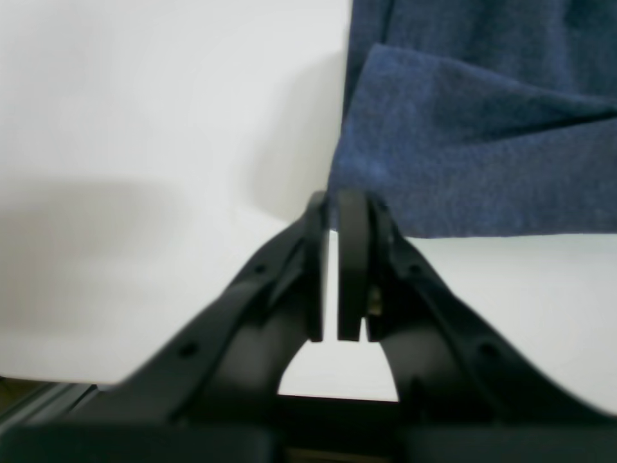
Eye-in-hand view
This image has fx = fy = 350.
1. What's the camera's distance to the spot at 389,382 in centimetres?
Roughly 19.4 cm
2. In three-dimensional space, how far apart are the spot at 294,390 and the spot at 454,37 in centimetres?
Roughly 20.8 cm
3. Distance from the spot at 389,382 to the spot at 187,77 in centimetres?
Roughly 20.0 cm
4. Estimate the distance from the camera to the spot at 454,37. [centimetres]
Roughly 16.6 cm
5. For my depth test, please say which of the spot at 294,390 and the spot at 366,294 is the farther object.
The spot at 294,390
